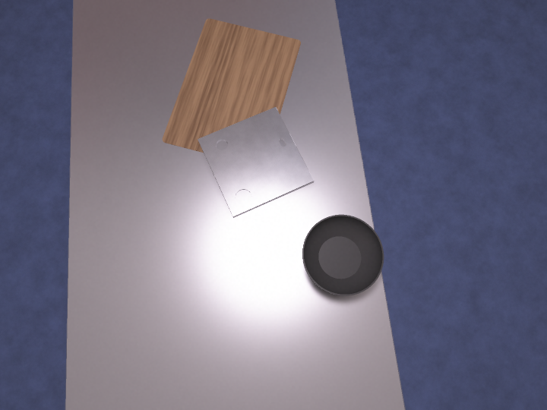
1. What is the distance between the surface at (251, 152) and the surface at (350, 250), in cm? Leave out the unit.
25.7
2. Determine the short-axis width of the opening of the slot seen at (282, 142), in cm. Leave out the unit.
1.1
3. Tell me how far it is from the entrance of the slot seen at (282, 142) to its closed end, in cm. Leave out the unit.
0.8
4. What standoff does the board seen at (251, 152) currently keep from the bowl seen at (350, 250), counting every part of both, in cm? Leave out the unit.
8.0
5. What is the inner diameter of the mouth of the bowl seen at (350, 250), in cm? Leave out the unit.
13.5
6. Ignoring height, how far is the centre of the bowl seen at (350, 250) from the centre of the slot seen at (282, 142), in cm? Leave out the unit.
24.1
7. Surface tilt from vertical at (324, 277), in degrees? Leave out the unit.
58
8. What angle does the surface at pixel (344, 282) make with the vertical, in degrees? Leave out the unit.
60
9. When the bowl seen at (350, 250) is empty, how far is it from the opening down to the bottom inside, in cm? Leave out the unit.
3.5
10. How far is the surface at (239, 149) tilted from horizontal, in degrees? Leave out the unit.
0
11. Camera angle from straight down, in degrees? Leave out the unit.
16
